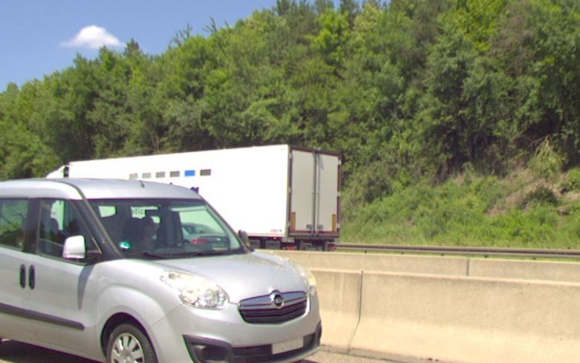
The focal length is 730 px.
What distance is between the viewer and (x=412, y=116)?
43571mm

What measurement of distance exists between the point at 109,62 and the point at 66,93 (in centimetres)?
531

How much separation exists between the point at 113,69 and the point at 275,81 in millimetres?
23781

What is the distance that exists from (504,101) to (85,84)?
1547 inches

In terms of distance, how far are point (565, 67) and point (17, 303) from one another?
33.8 metres

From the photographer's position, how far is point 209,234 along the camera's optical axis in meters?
7.59

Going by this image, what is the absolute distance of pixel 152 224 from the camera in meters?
8.27

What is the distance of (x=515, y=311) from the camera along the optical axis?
250 inches

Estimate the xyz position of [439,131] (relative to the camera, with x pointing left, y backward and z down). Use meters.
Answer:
(-8.42, -40.86, -2.71)

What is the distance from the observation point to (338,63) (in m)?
51.2

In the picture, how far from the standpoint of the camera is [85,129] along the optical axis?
222ft

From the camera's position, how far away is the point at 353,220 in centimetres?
2333

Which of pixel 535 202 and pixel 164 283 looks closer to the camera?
pixel 164 283

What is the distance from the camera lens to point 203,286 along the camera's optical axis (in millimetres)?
5874

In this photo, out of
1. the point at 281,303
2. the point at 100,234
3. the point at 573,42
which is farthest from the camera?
the point at 573,42

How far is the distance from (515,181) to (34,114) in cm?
5172

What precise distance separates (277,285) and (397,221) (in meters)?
33.2

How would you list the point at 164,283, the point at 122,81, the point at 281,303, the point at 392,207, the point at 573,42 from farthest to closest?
the point at 122,81 → the point at 392,207 → the point at 573,42 → the point at 281,303 → the point at 164,283

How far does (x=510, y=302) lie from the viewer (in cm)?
639

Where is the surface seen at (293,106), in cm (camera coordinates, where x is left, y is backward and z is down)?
(-29, -4845, -478)

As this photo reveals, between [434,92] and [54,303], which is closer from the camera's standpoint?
[54,303]

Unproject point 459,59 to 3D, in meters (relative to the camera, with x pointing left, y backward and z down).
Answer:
(-9.20, -39.23, -6.39)
